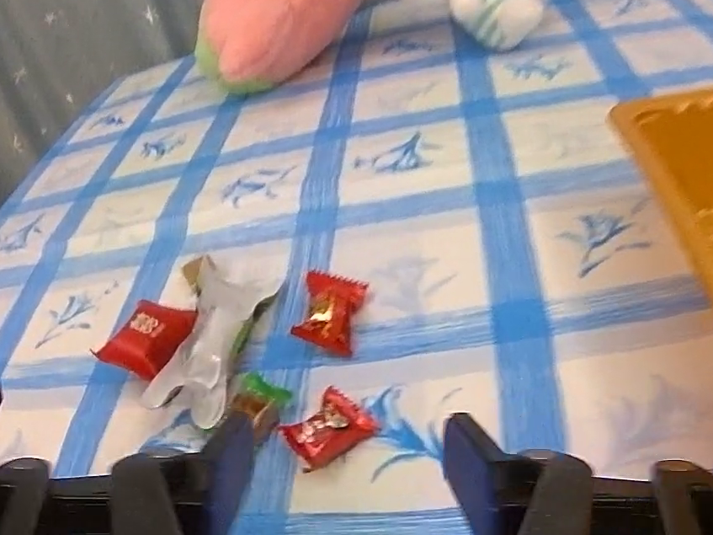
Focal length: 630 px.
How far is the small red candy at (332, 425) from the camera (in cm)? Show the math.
Physical size ≈ 3.6 cm
Opposite edges: (296, 454), (359, 405)
Apparent size = √((359 - 296)² + (454 - 405)²) = 80 px
Depth = focal length · physical size / apparent size = 630 · 3.6 / 80 = 28.4 cm
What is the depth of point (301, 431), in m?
0.266
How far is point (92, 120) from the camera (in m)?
0.701
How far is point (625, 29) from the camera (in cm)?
50.4
